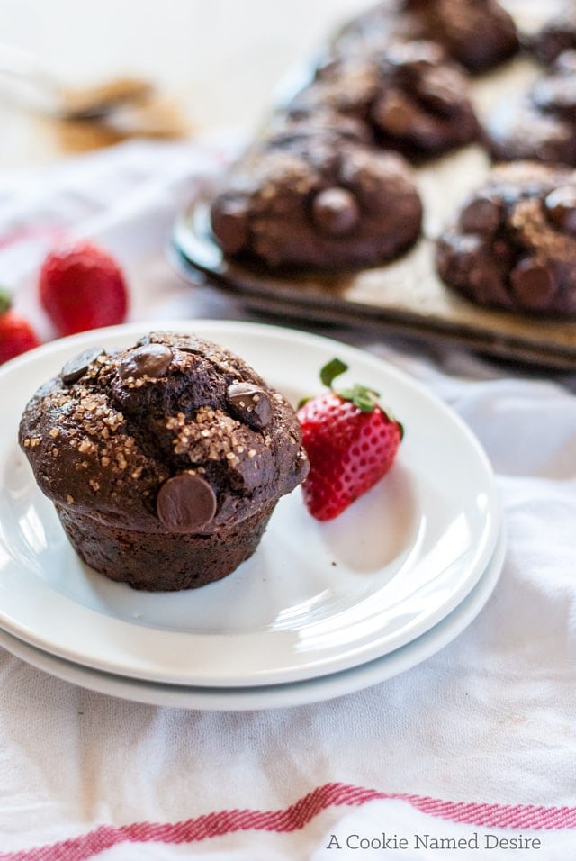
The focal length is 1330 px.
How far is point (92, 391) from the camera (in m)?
0.380
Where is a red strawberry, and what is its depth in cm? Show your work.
Pixel: (345, 444)
Endpoints: (332, 518), (346, 367)
Apparent size = √((346 − 332)² + (518 − 367)²) = 152 px
Real size ≈ 4.7 cm
Distance from the camera = focal length × real size ÷ apparent size = 1330 × 4.7 ÷ 152 = 41.1 cm
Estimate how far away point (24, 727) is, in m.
0.363
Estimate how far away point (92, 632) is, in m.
0.355
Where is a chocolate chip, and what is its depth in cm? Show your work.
Pixel: (185, 503)
Endpoints: (158, 519), (211, 488)
Apparent size = √((211 − 158)² + (519 − 488)²) = 61 px
Real size ≈ 1.6 cm
Distance from the camera = focal length × real size ÷ apparent size = 1330 × 1.6 ÷ 61 = 34.9 cm
